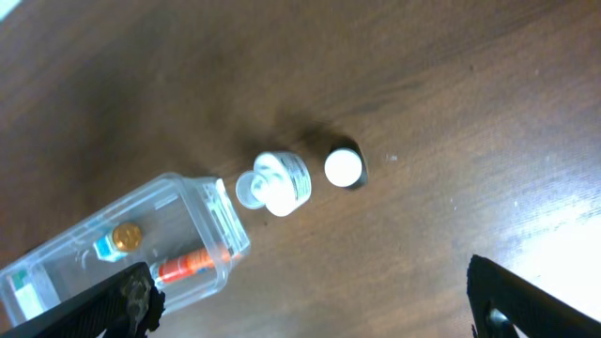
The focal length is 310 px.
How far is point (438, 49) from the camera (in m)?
0.327
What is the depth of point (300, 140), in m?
0.374
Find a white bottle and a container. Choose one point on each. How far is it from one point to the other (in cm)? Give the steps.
White bottle: at (272, 187), depth ≈ 27.1 cm
Container: at (63, 268), depth ≈ 49.2 cm
Offset in the image plane ≈ 38.9 cm
Depth offset = 49.2 − 27.1 = 22.1 cm
Distance = √(offset in the image plane² + depth offset²) = √(38.9² + 22.1²) = 44.7 cm
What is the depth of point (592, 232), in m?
0.303
